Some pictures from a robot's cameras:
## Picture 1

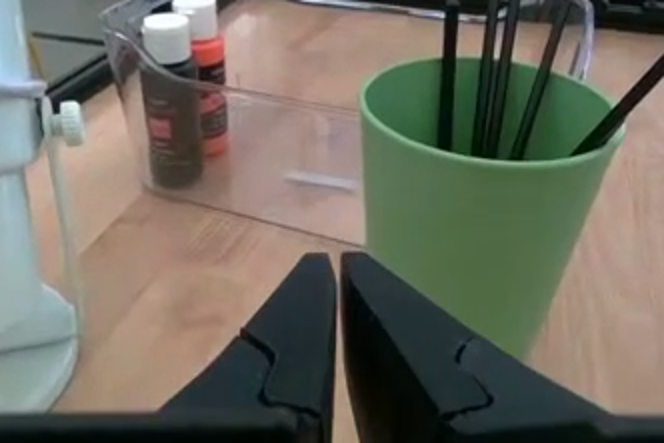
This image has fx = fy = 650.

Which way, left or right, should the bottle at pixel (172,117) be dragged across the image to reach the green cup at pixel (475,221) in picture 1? right
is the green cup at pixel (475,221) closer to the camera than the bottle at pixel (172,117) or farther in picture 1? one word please closer
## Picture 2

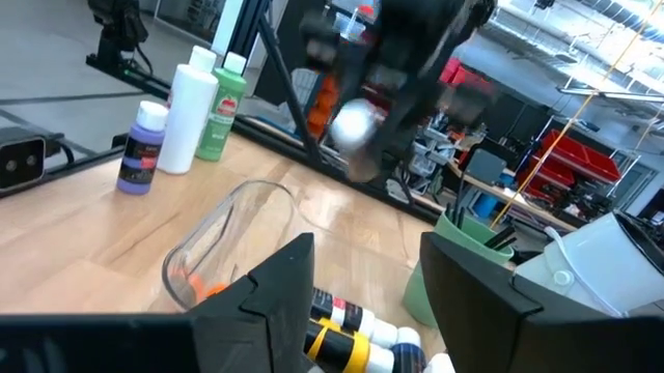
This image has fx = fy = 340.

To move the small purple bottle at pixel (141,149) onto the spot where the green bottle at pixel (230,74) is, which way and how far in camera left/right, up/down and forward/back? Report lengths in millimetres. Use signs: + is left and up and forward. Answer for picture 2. [-51, 123, 131]
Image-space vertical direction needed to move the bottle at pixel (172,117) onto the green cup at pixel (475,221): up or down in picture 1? down
